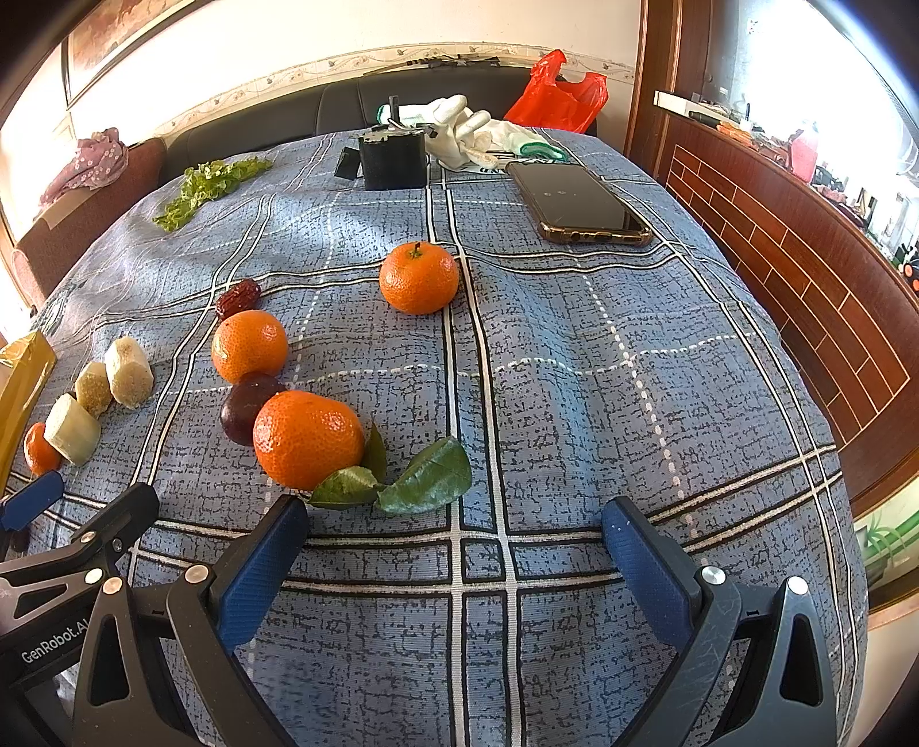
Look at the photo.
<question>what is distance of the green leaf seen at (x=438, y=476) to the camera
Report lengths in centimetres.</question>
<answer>Around 9.8 centimetres.</answer>
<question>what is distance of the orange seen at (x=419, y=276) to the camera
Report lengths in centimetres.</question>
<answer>Around 15.0 centimetres.</answer>
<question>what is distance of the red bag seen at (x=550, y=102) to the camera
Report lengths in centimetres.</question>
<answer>Around 71.4 centimetres.</answer>
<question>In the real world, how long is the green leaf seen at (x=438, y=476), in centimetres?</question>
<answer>close to 2.8 centimetres</answer>
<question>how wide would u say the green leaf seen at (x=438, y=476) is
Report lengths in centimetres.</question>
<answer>Looks like 1.6 centimetres.</answer>
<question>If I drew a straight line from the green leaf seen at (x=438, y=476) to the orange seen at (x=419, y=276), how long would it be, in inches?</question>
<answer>Around 3.7 inches, point to point.</answer>
